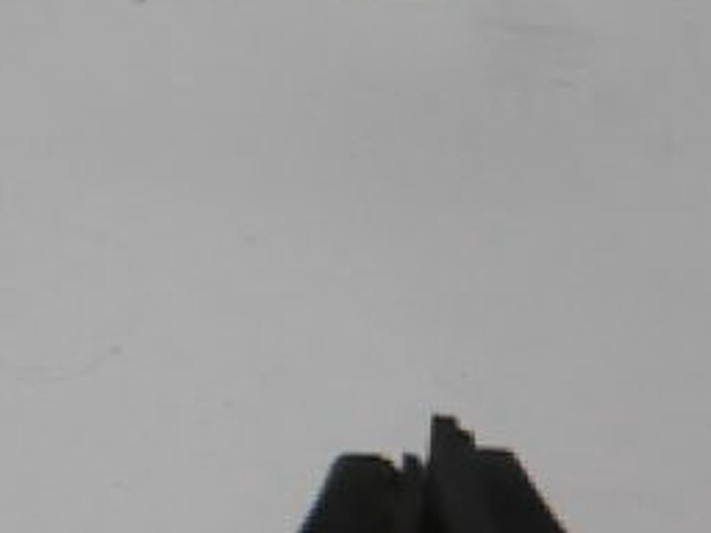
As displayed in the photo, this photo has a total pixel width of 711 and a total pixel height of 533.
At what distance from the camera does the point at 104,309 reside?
38.4 cm

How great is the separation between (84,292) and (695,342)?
17.3 cm

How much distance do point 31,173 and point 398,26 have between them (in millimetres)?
125

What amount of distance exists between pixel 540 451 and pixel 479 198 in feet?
0.272

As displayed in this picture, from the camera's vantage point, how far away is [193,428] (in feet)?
1.200

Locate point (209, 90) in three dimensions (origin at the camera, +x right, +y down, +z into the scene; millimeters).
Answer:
(-45, -55, 425)

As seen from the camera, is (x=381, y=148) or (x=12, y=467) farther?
(x=381, y=148)

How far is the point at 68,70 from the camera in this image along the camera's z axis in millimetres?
427

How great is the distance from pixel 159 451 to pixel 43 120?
0.116 metres

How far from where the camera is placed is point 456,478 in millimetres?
118

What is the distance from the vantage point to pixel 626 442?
1.199 feet

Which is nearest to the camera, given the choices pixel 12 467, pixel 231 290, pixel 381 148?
pixel 12 467

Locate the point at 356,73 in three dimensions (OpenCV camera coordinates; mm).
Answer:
(0, -61, 429)

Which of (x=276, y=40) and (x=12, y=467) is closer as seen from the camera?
(x=12, y=467)

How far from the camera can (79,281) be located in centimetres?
38.9

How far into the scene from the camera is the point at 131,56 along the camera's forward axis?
43.1 cm

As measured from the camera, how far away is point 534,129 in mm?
420

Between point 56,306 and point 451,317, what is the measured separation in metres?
0.110

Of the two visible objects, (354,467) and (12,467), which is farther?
(12,467)

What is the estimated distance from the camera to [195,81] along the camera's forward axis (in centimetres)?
42.7

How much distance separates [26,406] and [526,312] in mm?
139

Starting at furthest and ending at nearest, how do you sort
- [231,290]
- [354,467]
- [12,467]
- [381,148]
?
[381,148]
[231,290]
[12,467]
[354,467]

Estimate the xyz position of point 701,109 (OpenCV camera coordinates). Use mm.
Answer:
(109, -50, 424)
